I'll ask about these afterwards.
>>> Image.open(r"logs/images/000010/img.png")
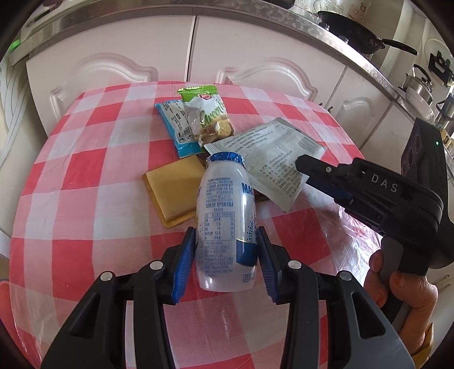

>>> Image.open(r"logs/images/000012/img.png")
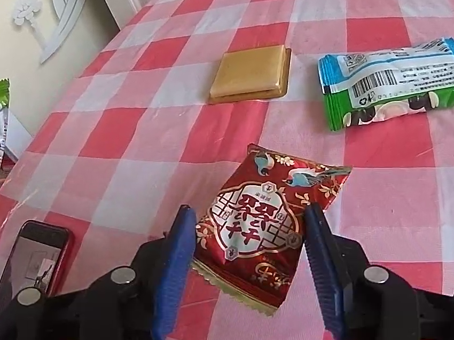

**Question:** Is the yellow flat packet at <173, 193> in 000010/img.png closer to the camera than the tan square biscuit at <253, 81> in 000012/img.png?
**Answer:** Yes.

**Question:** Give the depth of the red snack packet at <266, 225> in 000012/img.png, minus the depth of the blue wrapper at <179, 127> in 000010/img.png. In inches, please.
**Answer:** -2.7 inches.

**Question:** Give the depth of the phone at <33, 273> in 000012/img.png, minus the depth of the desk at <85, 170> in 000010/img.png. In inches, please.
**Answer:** 1.3 inches.

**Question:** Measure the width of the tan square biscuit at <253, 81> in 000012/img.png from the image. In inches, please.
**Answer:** 2.4 inches.

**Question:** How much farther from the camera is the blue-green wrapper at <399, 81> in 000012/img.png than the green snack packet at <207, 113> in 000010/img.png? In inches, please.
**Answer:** 1.1 inches.

